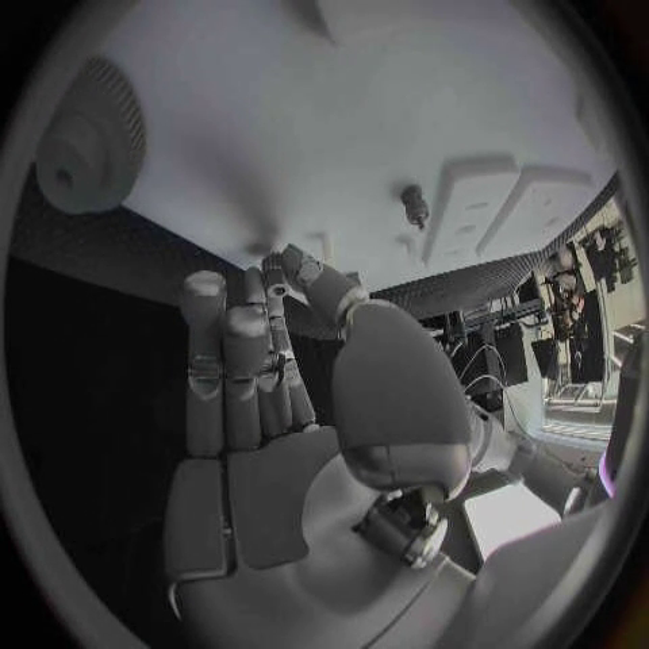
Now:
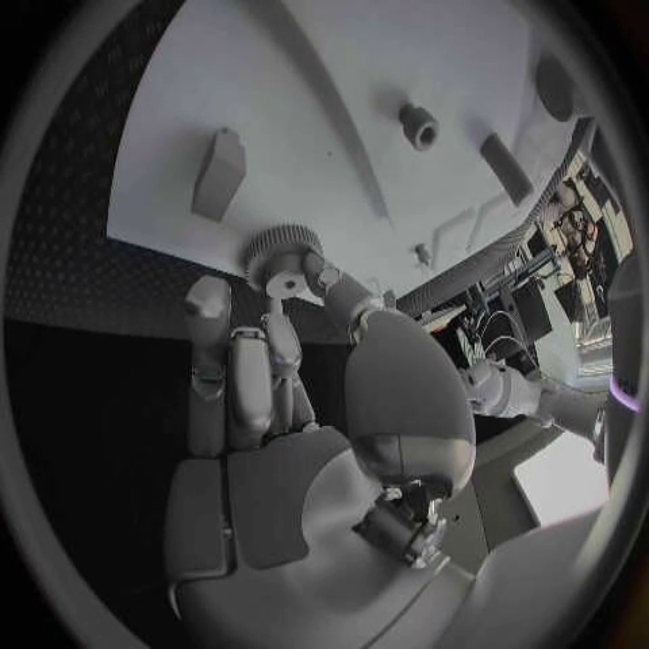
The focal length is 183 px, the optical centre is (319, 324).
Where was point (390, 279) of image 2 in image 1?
[353, 249]
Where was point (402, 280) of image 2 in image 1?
[374, 261]
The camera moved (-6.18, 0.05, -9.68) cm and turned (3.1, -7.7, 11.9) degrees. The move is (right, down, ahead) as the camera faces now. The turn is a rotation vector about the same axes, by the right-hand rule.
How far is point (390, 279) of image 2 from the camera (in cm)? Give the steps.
In image 1: (353, 249)
Lens distortion: too large to triangulate
Depth ~ 24.6 cm
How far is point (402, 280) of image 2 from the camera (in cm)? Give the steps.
In image 1: (374, 261)
Lens distortion: too large to triangulate
Depth ~ 26.4 cm
